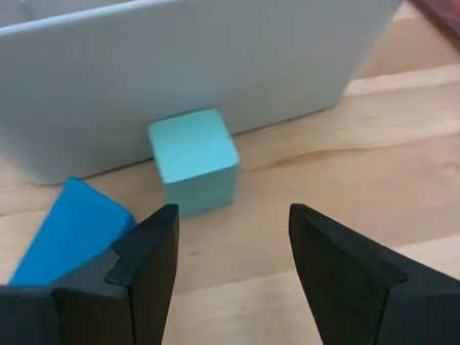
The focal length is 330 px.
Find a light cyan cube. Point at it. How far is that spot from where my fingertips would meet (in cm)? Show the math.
Where the fingertips would meet: pixel (230, 221), depth: about 11.0 cm
Light cyan cube: pixel (194, 161), depth: about 13.4 cm
Ahead = object depth - fingertip depth = 13.4 - 11.0 = 2.4 cm
Right of the fingertips: about -1.2 cm
Down from the fingertips: about -2.0 cm
Total distance = sqrt(ahead^2 + right^2 + down^2) = sqrt(2.4^2 + (-1.2)^2 + (-2.0)^2) = 3.3 cm
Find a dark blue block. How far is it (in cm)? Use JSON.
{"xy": [75, 233], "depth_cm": 12.5}
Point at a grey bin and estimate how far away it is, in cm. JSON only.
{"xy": [136, 70], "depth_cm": 11.2}
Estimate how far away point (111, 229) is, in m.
0.125
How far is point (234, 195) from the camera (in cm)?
15.2
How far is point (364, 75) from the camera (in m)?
0.214
